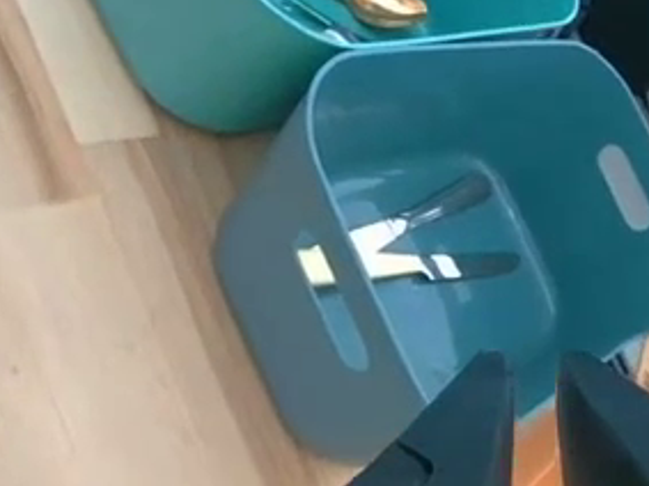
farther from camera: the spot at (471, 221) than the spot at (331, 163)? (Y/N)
Y
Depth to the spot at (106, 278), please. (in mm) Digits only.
355
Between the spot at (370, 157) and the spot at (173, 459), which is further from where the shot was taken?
spot at (370, 157)
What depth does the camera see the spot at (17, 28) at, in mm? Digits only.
378
